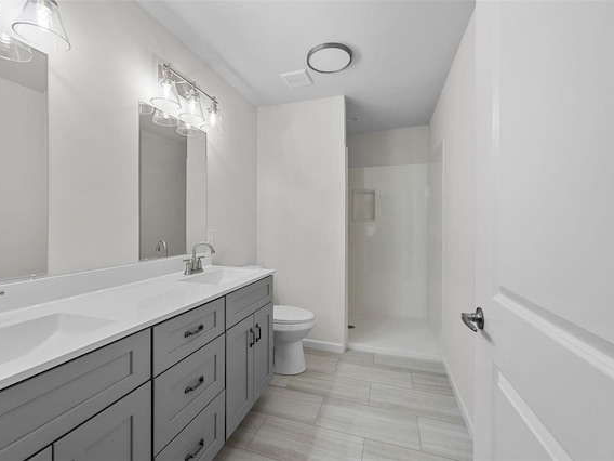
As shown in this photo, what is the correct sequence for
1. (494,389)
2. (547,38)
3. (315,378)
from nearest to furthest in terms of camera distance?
(547,38) < (494,389) < (315,378)

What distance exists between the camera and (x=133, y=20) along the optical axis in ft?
5.08

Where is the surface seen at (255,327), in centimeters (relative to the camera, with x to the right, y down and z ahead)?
(-32, 59, 172)

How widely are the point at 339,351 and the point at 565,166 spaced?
2.56m

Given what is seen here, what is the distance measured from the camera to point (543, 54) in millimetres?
576

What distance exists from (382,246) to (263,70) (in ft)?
8.43

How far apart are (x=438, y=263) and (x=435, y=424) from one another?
1473mm

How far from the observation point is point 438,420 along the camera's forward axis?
1.83 m

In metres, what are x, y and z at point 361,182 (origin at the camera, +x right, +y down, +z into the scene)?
(0.73, -0.65, 3.89)

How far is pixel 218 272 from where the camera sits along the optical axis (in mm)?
1946

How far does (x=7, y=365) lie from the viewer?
619 mm

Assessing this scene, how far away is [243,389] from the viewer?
5.18 feet

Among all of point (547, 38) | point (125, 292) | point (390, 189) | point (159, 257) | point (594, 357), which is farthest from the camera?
point (390, 189)

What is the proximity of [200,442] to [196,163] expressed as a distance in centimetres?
167

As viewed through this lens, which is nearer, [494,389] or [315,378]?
[494,389]

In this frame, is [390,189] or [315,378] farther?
[390,189]

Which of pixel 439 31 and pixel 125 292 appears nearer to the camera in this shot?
pixel 125 292

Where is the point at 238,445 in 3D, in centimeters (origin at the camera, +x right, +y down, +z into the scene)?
(-38, 119, 155)

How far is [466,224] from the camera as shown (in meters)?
1.81

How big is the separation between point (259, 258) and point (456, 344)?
1890 millimetres

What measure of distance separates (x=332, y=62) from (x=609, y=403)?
7.36 feet

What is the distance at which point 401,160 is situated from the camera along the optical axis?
12.2 ft

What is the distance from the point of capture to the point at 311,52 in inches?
79.6
